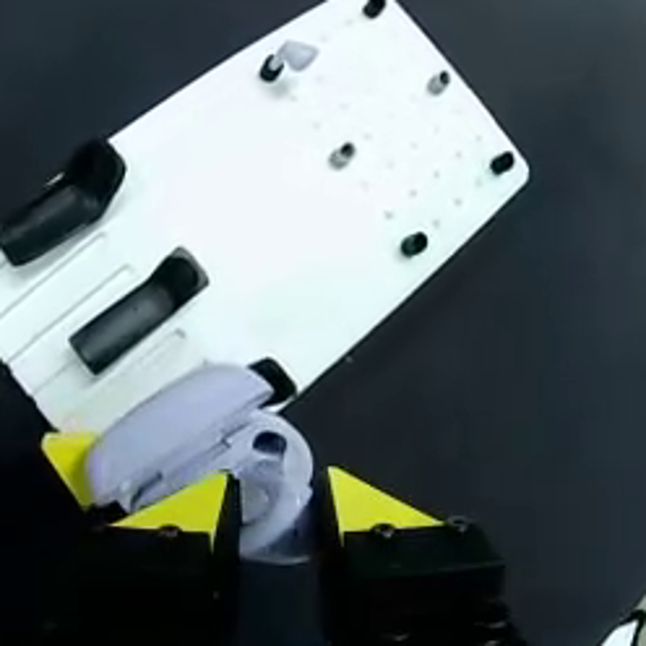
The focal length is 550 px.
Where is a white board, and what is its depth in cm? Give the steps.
Location: (295, 233)
Edge pixels: (151, 112), (338, 359)
Size in pixels = sqrt((338 - 151)^2 + (359 - 112)^2) = 310 px
True size: about 15.7 cm
Depth = focal length * true size / size in pixels = 550 * 15.7 / 310 = 27.9 cm
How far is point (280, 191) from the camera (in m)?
0.276
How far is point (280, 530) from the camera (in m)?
0.111
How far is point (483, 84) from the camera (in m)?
0.323
